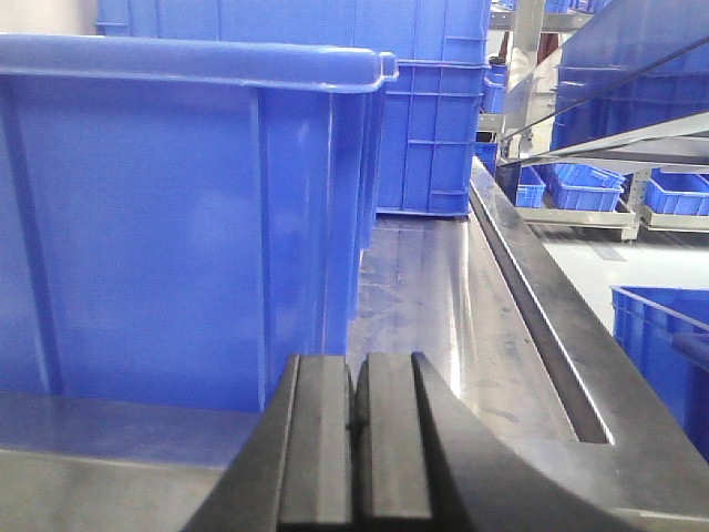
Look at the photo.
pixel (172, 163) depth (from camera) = 22.0 centimeters
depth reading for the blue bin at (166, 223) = 22.9 centimeters
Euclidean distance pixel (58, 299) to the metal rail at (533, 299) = 28.8 centimeters
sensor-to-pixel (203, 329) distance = 24.1 centimeters
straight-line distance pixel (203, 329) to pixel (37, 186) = 9.0 centimeters
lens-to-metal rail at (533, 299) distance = 38.1 centimeters
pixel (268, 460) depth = 7.9 centimeters
